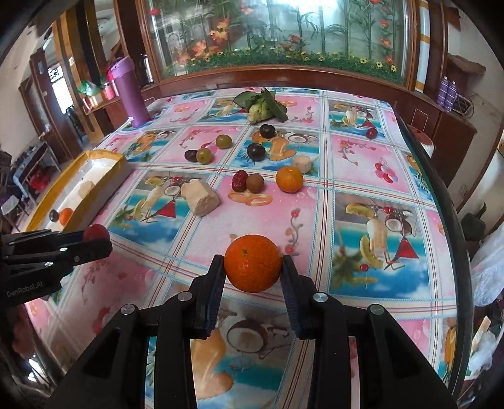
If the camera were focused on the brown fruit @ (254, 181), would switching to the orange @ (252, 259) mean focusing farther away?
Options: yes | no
no
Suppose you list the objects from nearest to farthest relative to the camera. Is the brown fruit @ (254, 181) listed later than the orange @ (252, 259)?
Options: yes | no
yes
